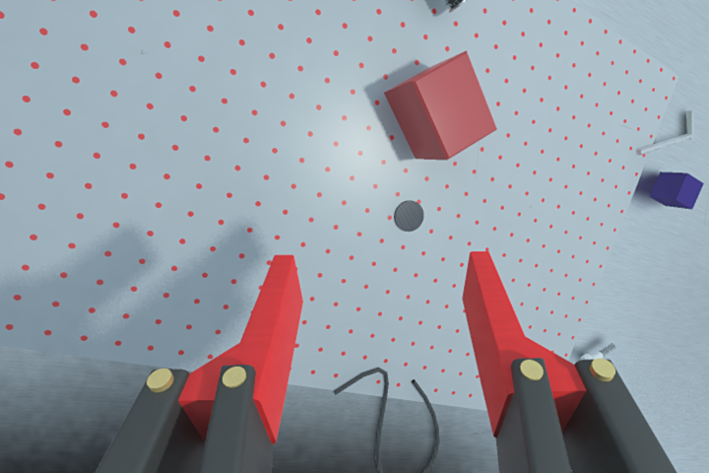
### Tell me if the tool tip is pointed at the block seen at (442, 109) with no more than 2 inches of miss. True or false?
true

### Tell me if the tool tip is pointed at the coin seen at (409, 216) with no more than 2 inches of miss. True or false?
false

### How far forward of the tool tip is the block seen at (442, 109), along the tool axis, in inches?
5.1

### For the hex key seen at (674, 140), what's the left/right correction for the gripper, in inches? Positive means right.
10.0

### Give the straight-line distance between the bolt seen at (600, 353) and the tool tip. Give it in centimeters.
32.4

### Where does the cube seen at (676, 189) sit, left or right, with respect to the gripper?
right

